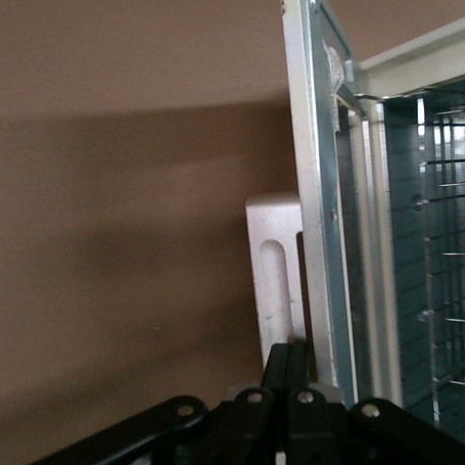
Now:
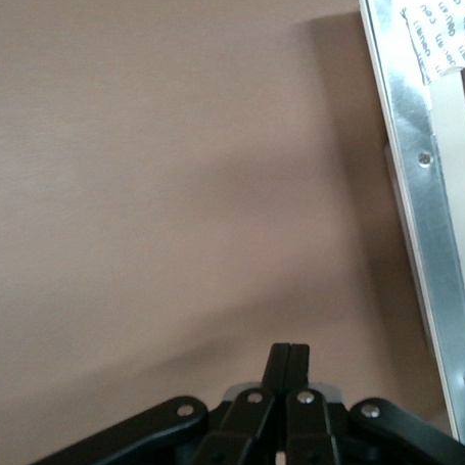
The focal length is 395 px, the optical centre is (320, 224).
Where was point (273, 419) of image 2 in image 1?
on the gripper
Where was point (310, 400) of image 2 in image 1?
on the gripper
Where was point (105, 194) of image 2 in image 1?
out of view
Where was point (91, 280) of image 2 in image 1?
out of view
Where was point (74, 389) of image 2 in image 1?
out of view
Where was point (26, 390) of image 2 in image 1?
out of view
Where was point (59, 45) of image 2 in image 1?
out of view
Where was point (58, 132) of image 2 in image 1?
out of view
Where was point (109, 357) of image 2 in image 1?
out of view
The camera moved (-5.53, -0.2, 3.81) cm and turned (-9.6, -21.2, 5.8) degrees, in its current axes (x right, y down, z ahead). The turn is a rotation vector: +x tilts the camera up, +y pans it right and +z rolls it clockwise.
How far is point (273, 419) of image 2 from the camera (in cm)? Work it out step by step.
In image 1: it moves with the camera, so can't triangulate
Depth ≈ 11.3 cm
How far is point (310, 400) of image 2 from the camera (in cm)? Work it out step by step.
In image 1: it moves with the camera, so can't triangulate
Depth ≈ 10.5 cm
